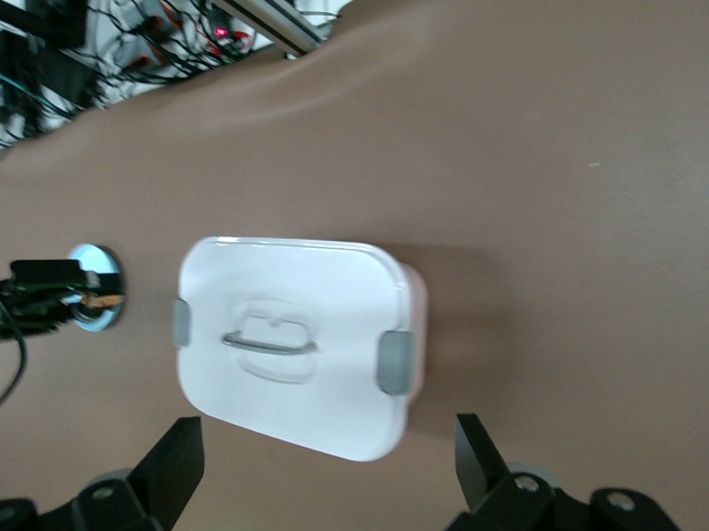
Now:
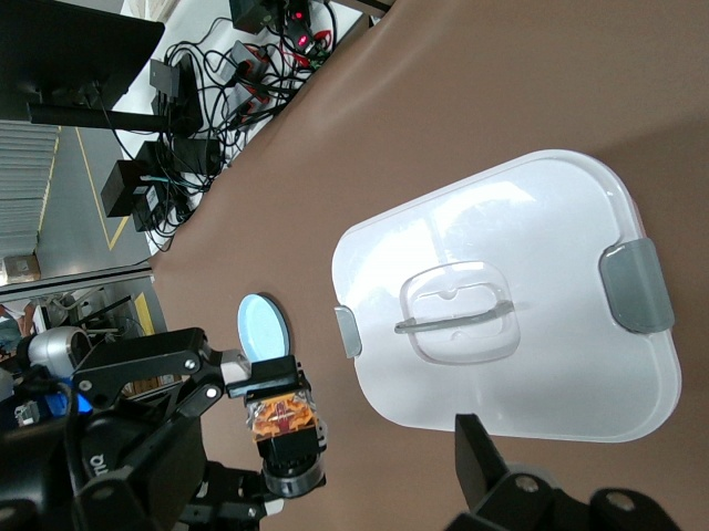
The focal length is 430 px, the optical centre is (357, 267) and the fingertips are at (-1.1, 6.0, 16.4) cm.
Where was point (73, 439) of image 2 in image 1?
out of view
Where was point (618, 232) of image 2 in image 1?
[397, 323]
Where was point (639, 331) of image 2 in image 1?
[388, 392]
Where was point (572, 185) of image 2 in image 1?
[376, 279]
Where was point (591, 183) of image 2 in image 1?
[388, 283]
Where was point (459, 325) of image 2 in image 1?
[271, 352]
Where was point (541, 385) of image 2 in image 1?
[316, 409]
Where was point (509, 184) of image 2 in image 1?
[337, 259]
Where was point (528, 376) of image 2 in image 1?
[310, 401]
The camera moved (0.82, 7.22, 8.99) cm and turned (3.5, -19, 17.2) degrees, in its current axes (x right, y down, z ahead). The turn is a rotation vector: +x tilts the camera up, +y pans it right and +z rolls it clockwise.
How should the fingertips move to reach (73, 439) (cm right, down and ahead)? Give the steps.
In image 1: out of view, so can't triangulate
Estimated depth: about 21.6 cm
Right of the camera: about -14.4 cm
Down from the camera: about 8.8 cm
Offset = (right, down, depth) - fingertips = (-14.4, 8.8, 21.6) - (-1.1, 6.0, 16.4) = (-13.3, 2.8, 5.2) cm
Would the fingertips close on that exact spot? no
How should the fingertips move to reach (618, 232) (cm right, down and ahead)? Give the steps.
In image 1: (397, 323)
Lens distortion: small
Corrected for the turn = (397, 323) rotated by (-3.5, 19, -17.2) degrees = (572, 318)
Parallax in y = 318 - 232 = 86 px
Pixels from centre = 318 - 267 = 51 px
Depth = (focal length * move down - pixels from centre * move ahead) / parallax = (430 * 7.22 - 51 * 8.99) / 86 = (3104.6 - 458.49) / 86 = 2646.11 / 86 = 30.8 cm
Right of the camera: about 19.0 cm
Down from the camera: about -2.5 cm
Offset = (right, down, depth) - fingertips = (19.0, -2.5, 30.8) - (-1.1, 6.0, 16.4) = (20.1, -8.5, 14.4) cm
Would the fingertips close on that exact spot? no
